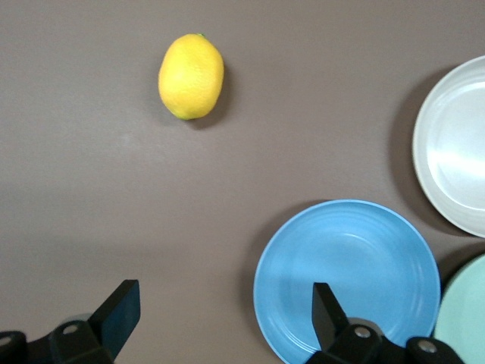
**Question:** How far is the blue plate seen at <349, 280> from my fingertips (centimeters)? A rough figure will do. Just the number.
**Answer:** 21

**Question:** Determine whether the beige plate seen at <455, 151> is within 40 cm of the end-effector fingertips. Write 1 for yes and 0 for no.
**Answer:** 1

